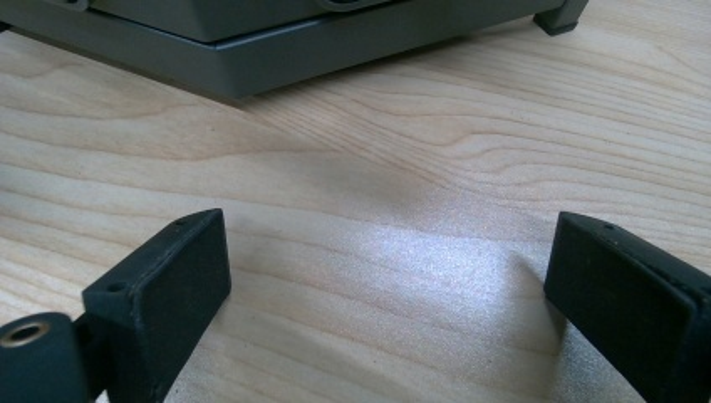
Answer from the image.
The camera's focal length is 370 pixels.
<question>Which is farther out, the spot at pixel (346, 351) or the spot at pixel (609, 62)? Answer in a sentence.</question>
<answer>Between the spot at pixel (346, 351) and the spot at pixel (609, 62), the greater distance from the camera belongs to the spot at pixel (609, 62).</answer>
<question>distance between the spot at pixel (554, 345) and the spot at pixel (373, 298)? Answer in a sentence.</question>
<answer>The distance from the spot at pixel (554, 345) to the spot at pixel (373, 298) is 1.3 in.</answer>
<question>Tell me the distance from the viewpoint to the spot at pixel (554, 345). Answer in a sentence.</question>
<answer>The depth at the spot at pixel (554, 345) is 2.4 in.</answer>
